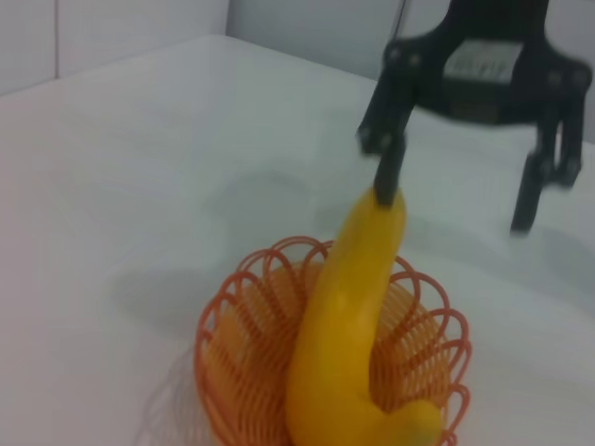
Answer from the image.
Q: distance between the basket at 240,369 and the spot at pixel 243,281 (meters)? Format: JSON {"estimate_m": 0.059}
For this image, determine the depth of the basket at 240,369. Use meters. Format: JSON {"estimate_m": 0.311}
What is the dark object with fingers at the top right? A robot gripper.
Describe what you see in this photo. A curved, bright yellow object sits in an orange-red woven basket with a looped rim. The basket is on a white surface. A dark robot gripper with open fingers reaches in from the top right.
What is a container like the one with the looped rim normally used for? It is normally used for holding things such as fruit or bread.
